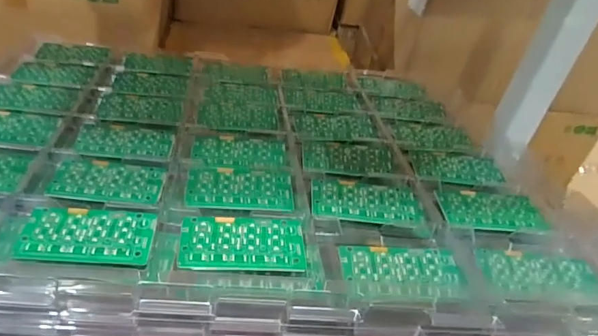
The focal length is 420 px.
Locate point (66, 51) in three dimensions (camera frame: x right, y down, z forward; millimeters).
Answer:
(-321, -161, 548)

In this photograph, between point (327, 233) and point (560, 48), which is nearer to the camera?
point (327, 233)

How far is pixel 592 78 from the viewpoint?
1.10m

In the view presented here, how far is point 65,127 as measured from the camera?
0.40m

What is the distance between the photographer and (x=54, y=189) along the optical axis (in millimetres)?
333

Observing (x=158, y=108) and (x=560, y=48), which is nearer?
(x=158, y=108)

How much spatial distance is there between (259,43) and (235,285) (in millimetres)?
1164

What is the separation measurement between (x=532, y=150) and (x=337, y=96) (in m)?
0.87

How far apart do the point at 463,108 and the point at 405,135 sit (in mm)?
600

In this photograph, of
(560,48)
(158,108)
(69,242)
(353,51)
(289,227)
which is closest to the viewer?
(69,242)

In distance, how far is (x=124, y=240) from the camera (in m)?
0.30

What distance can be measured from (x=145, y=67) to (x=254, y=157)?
253mm

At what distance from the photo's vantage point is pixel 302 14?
1.40m

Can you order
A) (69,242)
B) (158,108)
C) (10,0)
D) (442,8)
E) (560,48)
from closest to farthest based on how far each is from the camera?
(69,242) < (158,108) < (560,48) < (10,0) < (442,8)

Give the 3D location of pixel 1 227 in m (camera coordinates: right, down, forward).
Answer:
(-0.225, 0.046, 0.295)

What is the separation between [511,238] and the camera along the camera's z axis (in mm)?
397

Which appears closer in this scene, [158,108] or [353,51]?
[158,108]

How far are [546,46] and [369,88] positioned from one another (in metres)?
0.21

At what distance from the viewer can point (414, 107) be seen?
596 millimetres

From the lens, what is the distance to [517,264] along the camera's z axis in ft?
1.24

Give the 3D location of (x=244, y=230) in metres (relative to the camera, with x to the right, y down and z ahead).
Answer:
(-0.043, 0.049, 0.330)

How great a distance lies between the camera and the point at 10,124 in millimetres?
389

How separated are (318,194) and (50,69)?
1.235ft
